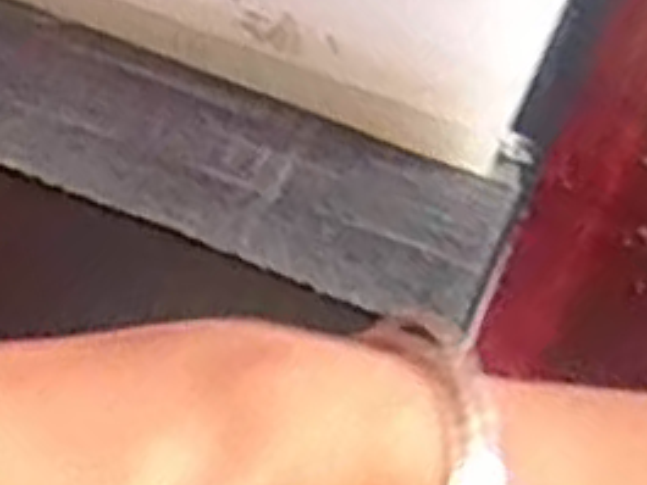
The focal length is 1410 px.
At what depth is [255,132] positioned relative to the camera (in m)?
0.512

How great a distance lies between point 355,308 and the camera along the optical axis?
0.471 metres

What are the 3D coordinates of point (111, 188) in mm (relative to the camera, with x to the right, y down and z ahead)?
(-73, -18, 484)

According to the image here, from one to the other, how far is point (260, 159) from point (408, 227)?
0.191 ft

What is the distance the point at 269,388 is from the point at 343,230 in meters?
0.287

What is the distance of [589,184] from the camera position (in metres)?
0.537

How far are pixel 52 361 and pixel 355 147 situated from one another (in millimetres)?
332

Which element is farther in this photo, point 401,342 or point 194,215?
point 194,215

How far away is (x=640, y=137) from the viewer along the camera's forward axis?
572 millimetres

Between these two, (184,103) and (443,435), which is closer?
(443,435)

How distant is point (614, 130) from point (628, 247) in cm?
6.8

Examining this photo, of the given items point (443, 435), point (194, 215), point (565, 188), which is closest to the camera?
point (443, 435)

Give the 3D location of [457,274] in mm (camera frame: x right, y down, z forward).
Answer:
(45, 11, 490)

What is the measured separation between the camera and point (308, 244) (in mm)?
482

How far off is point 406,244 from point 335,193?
0.102 feet

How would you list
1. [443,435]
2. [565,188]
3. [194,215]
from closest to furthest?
1. [443,435]
2. [194,215]
3. [565,188]

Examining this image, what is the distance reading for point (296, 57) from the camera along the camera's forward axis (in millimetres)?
518

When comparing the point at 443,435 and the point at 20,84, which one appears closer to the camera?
the point at 443,435

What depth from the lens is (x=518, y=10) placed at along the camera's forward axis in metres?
0.573

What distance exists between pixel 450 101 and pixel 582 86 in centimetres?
8.2

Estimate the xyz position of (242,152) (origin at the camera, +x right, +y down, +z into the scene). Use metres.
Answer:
(-0.029, -0.032, 0.506)

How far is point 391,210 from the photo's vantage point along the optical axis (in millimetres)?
499

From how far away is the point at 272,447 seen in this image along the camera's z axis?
20.0cm
